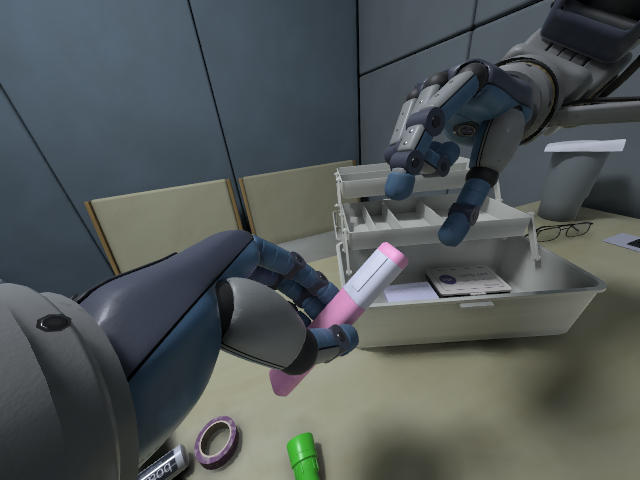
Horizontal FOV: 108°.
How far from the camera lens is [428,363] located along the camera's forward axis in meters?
0.275

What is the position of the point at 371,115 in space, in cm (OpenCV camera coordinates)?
(31.7, -76.7, 143.3)

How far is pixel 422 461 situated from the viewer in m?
0.199

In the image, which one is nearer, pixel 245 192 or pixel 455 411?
pixel 455 411

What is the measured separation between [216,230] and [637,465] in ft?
4.666

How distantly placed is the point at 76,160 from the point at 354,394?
168.4cm

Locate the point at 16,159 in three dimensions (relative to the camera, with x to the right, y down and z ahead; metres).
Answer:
(-1.453, -0.385, 1.114)

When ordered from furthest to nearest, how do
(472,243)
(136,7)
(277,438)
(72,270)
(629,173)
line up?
(72,270), (136,7), (629,173), (472,243), (277,438)

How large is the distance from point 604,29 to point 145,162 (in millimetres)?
1638

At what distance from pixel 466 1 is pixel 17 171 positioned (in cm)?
204.3

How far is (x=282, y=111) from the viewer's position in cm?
140.4

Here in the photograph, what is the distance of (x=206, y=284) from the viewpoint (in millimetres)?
71

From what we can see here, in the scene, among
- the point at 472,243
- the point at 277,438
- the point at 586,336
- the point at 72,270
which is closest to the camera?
the point at 277,438

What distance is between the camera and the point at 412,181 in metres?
0.117

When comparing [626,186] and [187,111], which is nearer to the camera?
[626,186]

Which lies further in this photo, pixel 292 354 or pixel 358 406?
pixel 358 406

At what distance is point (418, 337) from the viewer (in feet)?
0.944

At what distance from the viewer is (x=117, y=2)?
102.3 cm

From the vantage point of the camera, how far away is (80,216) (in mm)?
1298

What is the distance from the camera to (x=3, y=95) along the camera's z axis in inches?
40.31

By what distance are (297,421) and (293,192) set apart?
1247 mm

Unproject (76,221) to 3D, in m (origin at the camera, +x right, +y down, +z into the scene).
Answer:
(-1.347, -0.102, 1.288)

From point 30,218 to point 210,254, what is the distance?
1.864 m
